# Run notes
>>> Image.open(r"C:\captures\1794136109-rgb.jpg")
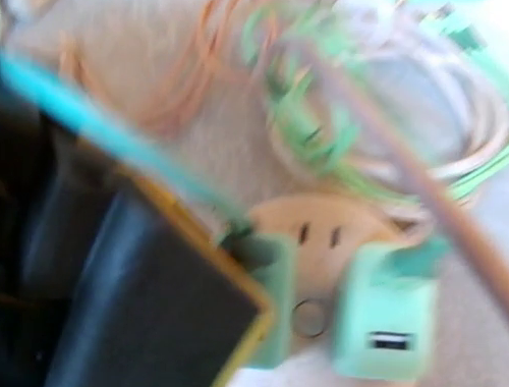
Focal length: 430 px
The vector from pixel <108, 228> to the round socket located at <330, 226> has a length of 125 mm.
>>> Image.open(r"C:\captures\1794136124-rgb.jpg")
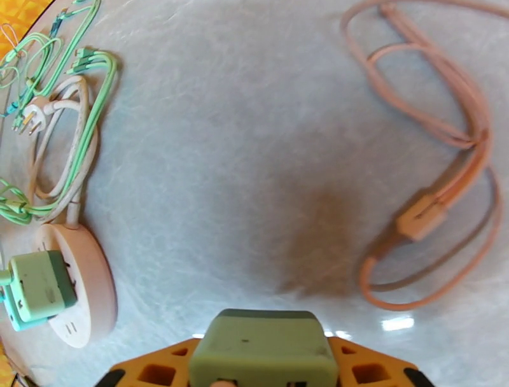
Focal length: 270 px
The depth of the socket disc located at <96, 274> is 150 mm.
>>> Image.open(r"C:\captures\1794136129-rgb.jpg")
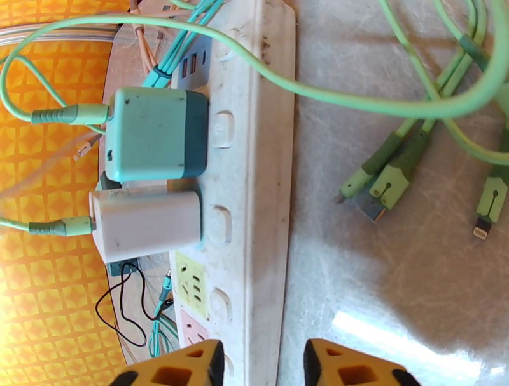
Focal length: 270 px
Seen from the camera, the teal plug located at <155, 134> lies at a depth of 102 mm.
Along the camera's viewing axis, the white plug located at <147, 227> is 110 mm out.
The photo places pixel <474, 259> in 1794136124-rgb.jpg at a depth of 104 mm.
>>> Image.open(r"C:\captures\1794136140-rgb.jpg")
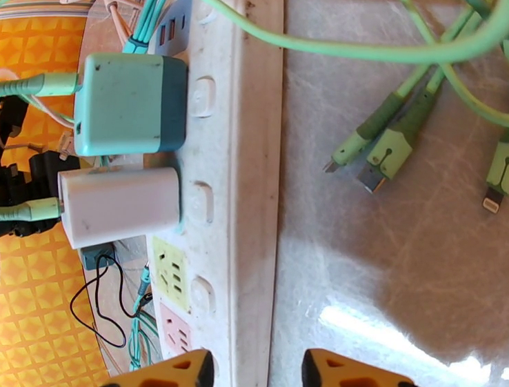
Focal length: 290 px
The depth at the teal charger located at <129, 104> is 98 mm.
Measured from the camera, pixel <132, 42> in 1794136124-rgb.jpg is 158 mm away.
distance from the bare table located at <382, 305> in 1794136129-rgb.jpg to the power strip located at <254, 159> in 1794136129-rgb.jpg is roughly 81 mm
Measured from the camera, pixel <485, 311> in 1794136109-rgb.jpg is 180 mm away.
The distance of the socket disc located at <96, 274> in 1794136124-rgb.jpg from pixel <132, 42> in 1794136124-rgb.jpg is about 174 mm.
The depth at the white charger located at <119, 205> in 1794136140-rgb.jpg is 106 mm.
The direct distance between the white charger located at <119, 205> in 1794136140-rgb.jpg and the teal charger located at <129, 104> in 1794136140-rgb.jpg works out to 39 mm.
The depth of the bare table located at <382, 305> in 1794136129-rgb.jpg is 100 mm.
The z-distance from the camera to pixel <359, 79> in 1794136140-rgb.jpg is 95 mm.
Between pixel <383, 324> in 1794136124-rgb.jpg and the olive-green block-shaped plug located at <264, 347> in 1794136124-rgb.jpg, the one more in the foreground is the olive-green block-shaped plug located at <264, 347> in 1794136124-rgb.jpg.
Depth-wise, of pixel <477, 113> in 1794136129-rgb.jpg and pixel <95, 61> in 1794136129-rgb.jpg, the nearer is pixel <477, 113> in 1794136129-rgb.jpg.
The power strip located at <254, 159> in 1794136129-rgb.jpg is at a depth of 104 mm.
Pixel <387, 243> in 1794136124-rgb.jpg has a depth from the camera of 118 mm.
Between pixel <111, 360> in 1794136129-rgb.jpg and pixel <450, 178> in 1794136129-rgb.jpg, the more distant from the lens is pixel <111, 360> in 1794136129-rgb.jpg.
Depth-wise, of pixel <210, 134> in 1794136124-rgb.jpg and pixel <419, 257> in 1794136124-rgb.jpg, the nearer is pixel <419, 257> in 1794136124-rgb.jpg.
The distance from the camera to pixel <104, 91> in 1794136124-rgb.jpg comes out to 156 mm.
